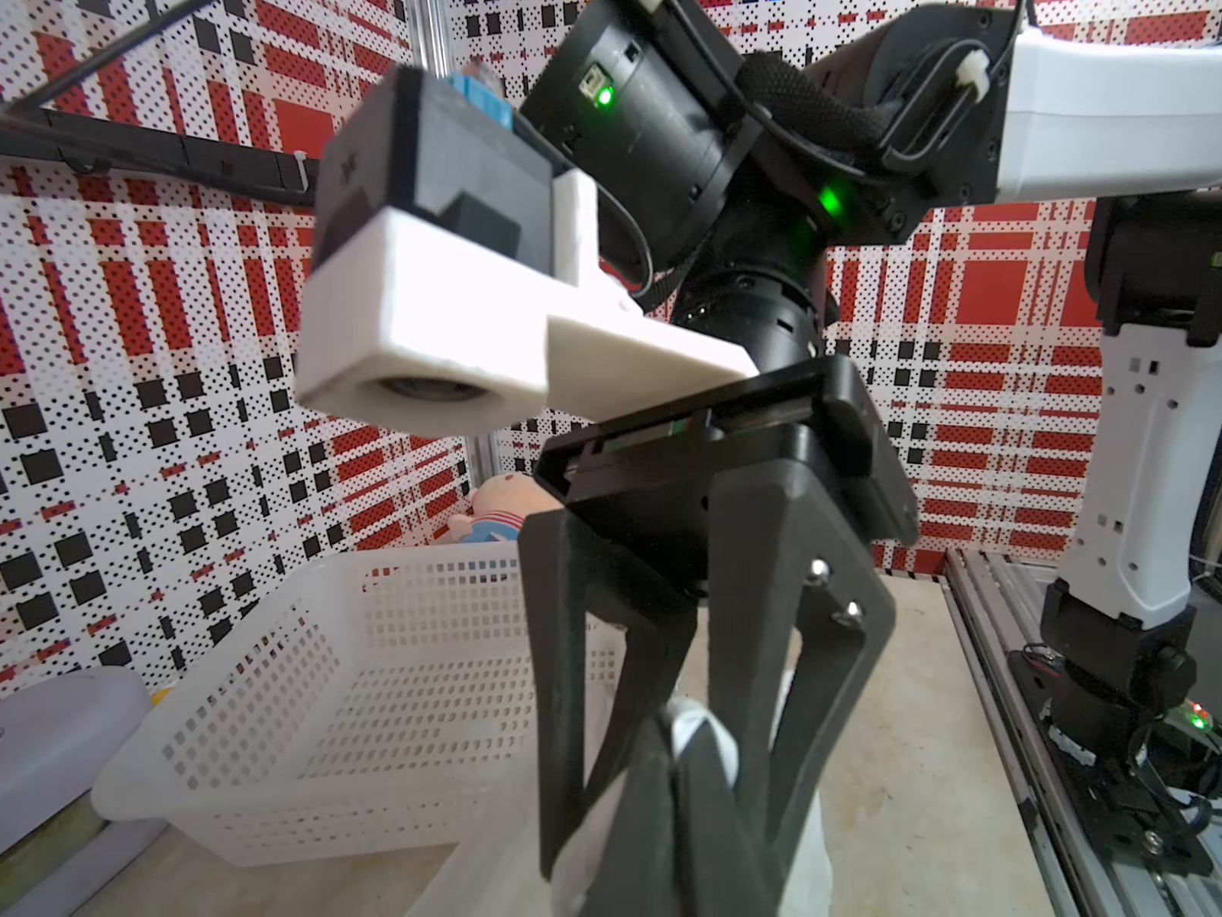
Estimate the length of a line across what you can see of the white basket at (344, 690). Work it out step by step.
Actual span ~ 23.2 cm
Opposite edges: (293, 572), (324, 858)
Apparent span = sqrt((324 - 293)**2 + (858 - 572)**2) = 288 px
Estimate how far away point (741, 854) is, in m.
0.06
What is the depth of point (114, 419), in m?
0.43
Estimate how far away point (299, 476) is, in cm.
59.5
